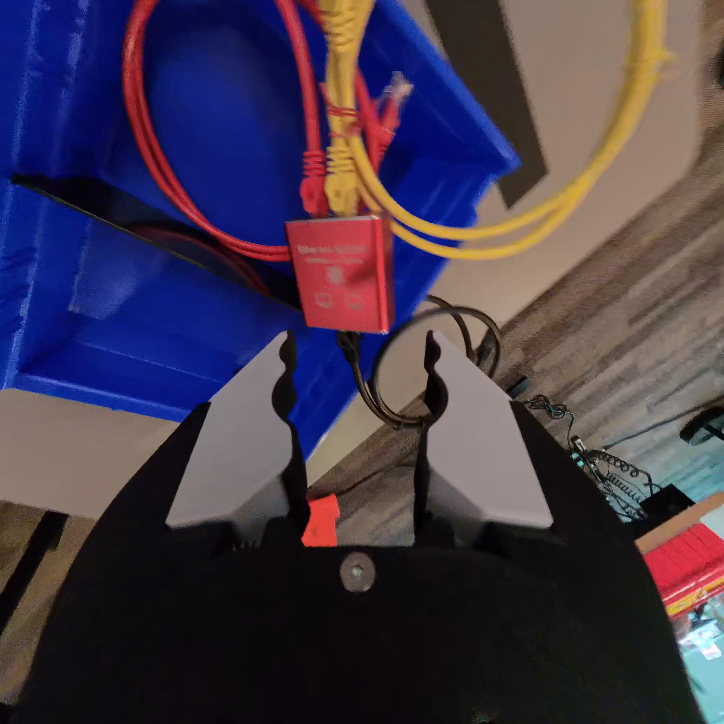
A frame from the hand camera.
> Distance of the red switch at pixel (339,274) from the lens? No need to be exact.
17 centimeters
> Where along the depth axis is point (371,237), counting from the camera? No need to be exact.
15 centimeters
> what is distance between the blue bin at pixel (117,313) and the red switch at pixel (339,274)
No need to be exact.
20 centimeters
> Checking: how far is point (650,100) from point (527,173)? No need to be exact.
12 centimeters
> Measure point (371,237) to point (106,374), straight line. No need to be exact.
24 centimeters
> Roughly how much farther back than point (324,162) is point (527,173)? No need to be exact.
13 centimeters
